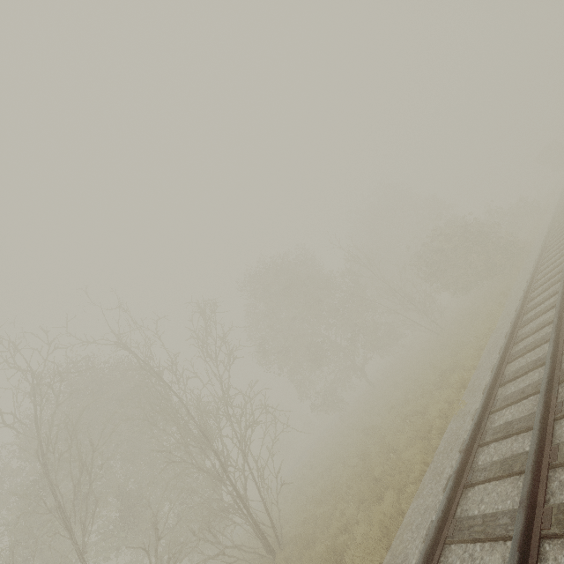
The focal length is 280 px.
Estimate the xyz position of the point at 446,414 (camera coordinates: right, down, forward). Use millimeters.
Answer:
(5409, 4365, 9281)

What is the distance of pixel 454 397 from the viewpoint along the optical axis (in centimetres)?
915

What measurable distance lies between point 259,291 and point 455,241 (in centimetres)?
1731

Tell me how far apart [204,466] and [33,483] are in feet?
29.9

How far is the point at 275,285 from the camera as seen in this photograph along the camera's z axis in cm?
2673

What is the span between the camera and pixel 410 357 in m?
25.0

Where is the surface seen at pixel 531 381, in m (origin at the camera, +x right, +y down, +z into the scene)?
(5.18, 2.06, 5.85)

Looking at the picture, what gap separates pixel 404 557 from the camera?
4.98 m

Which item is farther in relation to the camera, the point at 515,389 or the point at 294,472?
the point at 294,472

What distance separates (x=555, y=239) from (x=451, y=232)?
6498 millimetres

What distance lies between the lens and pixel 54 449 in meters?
9.83

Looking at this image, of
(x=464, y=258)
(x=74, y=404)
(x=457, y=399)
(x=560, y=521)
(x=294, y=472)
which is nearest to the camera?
(x=560, y=521)

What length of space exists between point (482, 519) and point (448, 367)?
400 inches

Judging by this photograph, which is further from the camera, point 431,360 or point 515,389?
point 431,360

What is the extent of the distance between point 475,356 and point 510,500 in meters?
8.41

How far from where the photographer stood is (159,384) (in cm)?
1476

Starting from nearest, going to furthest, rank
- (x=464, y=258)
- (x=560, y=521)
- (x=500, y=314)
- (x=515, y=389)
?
(x=560, y=521)
(x=515, y=389)
(x=500, y=314)
(x=464, y=258)

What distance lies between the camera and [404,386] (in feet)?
51.9

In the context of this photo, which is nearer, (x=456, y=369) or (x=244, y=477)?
(x=244, y=477)

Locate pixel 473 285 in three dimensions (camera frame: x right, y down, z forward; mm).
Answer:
(13838, 223, 20359)

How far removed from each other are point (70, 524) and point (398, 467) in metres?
10.8

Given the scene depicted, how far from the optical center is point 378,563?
575cm

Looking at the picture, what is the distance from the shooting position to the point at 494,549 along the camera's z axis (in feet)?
11.5
